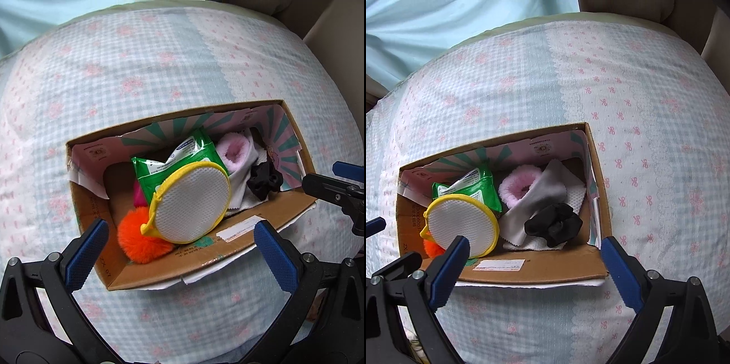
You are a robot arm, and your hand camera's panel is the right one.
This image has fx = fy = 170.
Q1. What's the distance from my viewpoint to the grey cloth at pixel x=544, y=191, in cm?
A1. 22.4

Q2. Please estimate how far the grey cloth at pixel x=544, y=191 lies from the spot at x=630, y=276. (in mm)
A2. 162

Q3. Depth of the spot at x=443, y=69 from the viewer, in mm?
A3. 406

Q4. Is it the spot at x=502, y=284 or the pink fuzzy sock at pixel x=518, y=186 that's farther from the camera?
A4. pink fuzzy sock at pixel x=518, y=186

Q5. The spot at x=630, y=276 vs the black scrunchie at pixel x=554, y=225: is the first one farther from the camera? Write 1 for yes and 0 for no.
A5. 0

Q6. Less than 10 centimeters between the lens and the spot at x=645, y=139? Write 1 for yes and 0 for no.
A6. 0

